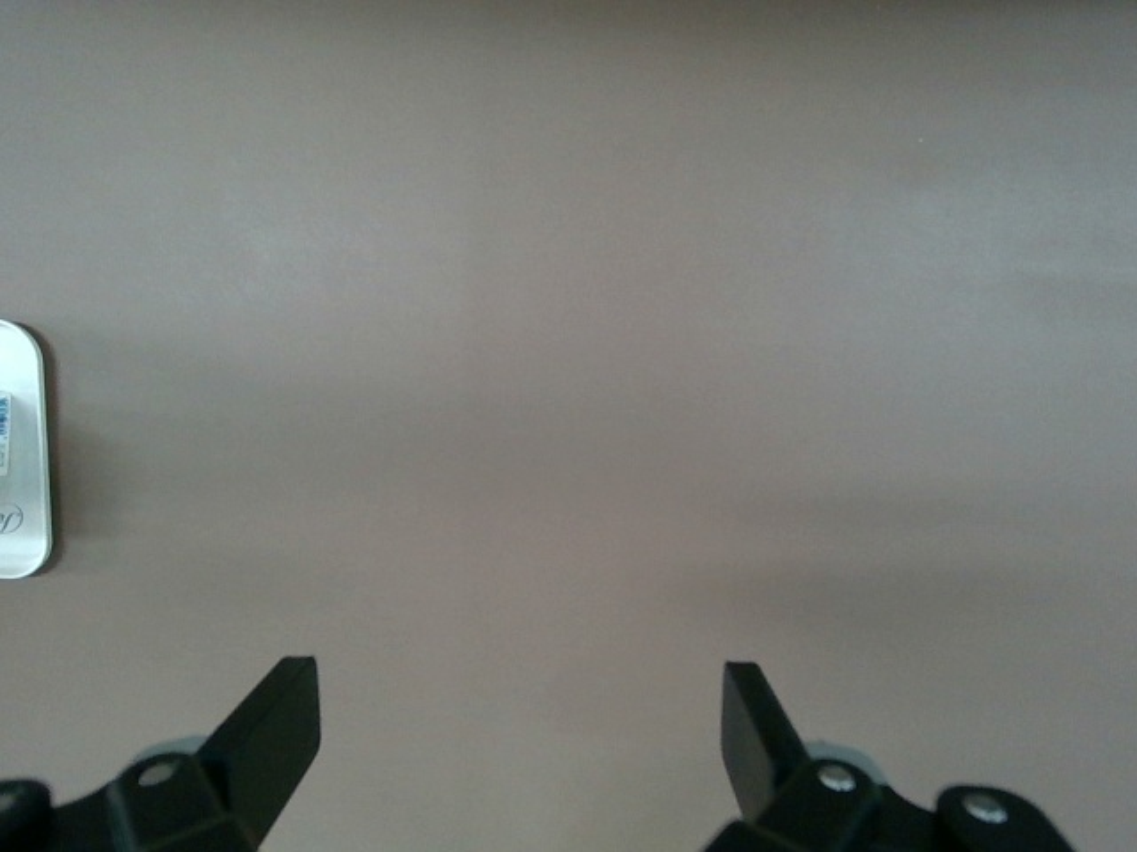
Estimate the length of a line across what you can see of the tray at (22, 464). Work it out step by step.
Physical size ~ 21.2 cm
Edge pixels: (26, 327), (26, 575)
Size in the image = 575 - 327 = 248 px
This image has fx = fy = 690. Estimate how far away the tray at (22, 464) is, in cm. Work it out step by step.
Depth = focal length * physical size / size in the image = 690 * 21.2 / 248 = 59.0 cm
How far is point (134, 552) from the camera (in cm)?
59.1
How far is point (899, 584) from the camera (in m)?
0.586
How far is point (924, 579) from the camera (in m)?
0.585
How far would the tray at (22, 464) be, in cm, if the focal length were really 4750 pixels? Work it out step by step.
Depth = focal length * physical size / size in the image = 4750 * 21.2 / 248 = 406.0 cm
